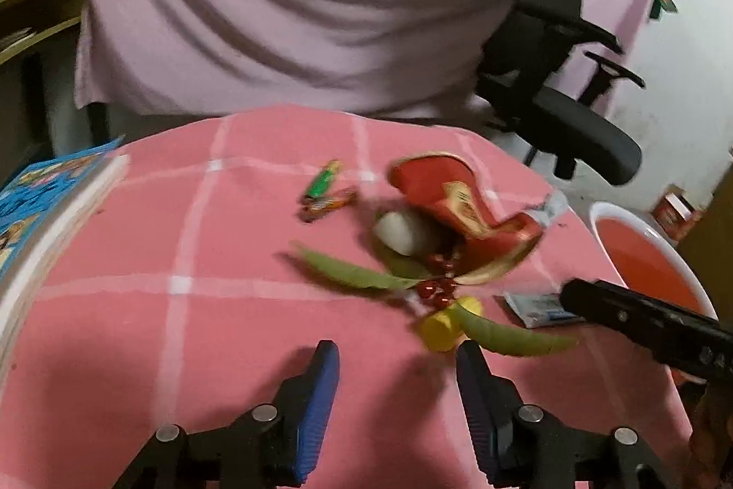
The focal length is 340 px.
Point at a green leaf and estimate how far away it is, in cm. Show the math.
Location: (349, 274)
Edge pixels: (303, 260), (404, 288)
Apparent size = sqrt((404 - 303)^2 + (288 - 260)^2) = 105 px
Actual size ≈ 4.9 cm
Distance from the camera = focal length * actual size / apparent size = 340 * 4.9 / 105 = 15.9 cm
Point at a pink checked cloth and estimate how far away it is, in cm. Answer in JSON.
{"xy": [176, 309], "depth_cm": 11.7}
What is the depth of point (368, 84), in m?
0.874
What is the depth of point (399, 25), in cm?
75.5
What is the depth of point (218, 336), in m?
0.116
